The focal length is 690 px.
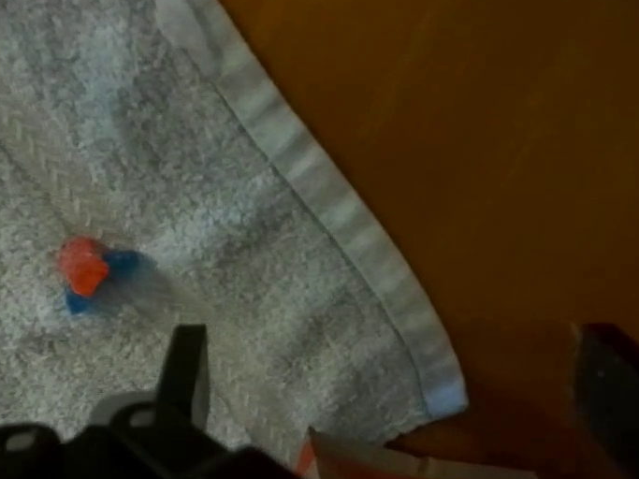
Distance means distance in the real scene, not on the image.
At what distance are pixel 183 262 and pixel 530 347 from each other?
4.89 inches

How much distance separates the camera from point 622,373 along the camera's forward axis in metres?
0.143

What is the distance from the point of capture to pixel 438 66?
214 mm

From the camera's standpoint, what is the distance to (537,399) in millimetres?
253

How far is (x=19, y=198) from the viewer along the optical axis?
0.210 m

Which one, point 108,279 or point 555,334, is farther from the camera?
point 555,334

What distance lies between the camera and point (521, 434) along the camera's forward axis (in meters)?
0.258

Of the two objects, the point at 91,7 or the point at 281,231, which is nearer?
the point at 91,7

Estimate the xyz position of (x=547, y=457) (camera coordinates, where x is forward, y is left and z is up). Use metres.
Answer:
(0.262, -0.085, -0.082)

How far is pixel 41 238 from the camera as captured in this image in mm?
214

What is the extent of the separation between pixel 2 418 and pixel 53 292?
0.055 meters

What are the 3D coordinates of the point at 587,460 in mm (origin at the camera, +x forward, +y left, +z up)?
(264, -100, -83)

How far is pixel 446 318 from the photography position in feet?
0.788

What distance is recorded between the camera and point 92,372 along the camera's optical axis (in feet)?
0.760

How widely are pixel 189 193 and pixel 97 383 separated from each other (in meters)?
0.076

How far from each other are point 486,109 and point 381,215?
0.046m
